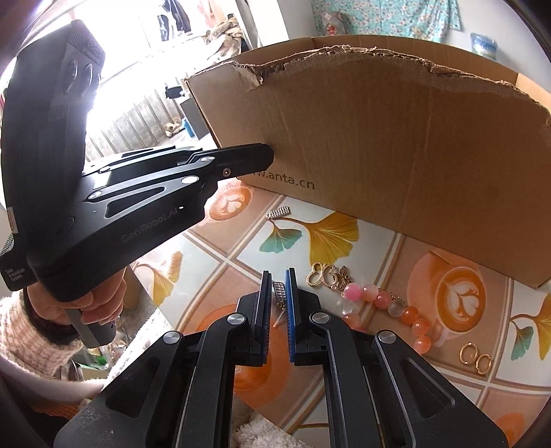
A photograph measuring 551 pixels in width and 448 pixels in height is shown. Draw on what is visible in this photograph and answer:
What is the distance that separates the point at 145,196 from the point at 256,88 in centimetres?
8.2

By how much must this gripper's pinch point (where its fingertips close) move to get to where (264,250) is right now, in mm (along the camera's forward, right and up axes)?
(21, -14, 19)

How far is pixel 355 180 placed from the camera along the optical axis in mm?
118

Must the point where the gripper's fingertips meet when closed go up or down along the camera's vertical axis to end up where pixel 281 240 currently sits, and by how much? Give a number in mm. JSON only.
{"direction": "up", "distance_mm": 26}

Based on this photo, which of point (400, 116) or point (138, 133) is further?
point (138, 133)

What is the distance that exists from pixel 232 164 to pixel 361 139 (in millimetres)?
72

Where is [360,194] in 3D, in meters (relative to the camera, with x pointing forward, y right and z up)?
(0.125, 0.049, 0.020)

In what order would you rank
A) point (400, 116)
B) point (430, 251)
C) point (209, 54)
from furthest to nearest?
point (209, 54) > point (430, 251) > point (400, 116)

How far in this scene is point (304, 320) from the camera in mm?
82

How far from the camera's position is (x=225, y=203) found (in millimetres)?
194

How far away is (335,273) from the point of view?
0.412 feet

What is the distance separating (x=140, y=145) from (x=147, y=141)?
0.354ft

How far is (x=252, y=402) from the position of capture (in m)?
0.087

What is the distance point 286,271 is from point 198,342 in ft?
0.219

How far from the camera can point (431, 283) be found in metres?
0.103

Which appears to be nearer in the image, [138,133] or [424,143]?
[424,143]

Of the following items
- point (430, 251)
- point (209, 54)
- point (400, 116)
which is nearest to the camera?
point (400, 116)

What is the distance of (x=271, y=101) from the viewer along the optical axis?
10.3 centimetres

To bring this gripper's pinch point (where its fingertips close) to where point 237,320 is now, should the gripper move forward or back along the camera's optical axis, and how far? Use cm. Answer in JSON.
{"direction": "back", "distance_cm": 5.1}

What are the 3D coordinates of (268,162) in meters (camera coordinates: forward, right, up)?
(0.137, -0.009, 0.043)

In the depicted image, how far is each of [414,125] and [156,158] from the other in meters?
0.144

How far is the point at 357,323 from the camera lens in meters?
0.099

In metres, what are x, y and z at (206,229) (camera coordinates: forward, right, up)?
(0.179, -0.067, -0.003)

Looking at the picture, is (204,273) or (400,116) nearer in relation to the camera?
(400,116)

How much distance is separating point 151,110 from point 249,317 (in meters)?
2.607

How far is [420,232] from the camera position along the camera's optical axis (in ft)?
0.378

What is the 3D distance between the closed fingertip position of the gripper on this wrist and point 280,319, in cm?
2.3
